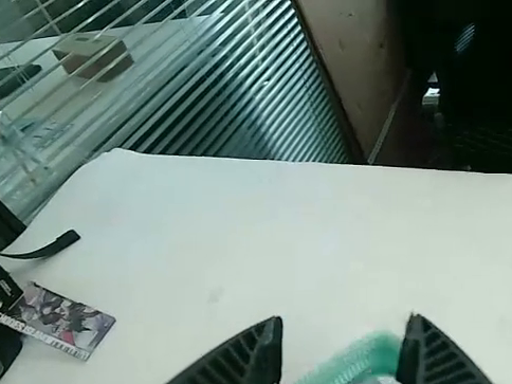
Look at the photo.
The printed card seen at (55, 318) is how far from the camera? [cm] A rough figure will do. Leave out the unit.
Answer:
48
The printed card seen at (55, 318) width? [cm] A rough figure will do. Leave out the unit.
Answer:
5
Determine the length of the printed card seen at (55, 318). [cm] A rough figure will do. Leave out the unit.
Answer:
10
